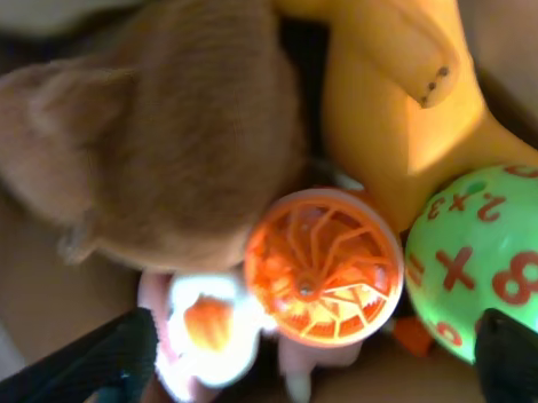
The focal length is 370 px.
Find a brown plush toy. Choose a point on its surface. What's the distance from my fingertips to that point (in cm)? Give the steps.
Where the fingertips would meet: pixel (305, 329), depth ≈ 9.5 cm
Brown plush toy: pixel (137, 137), depth ≈ 9.8 cm
Forward = object depth − fingertip depth = 9.8 − 9.5 = 0.3 cm
Right of the fingertips ≈ -4.4 cm
Down from the fingertips ≈ -4.9 cm
Total distance = √(forward² + right² + down²) = √(0.3² + (-4.4)² + (-4.9)²) = 6.6 cm
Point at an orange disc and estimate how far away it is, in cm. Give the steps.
Pixel: (323, 253)
Edge pixels: (278, 201), (372, 331)
Span in the image = √((372 − 278)² + (331 − 201)²) = 160 px
Actual span ≈ 4.8 cm
Distance = focal length × actual span / span in the image = 370 × 4.8 / 160 = 11.1 cm
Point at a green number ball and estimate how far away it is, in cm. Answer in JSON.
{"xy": [519, 246], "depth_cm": 9.3}
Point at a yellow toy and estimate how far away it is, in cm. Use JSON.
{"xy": [414, 133], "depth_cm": 10.6}
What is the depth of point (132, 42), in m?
0.099
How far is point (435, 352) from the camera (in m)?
0.140
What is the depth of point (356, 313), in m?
0.109
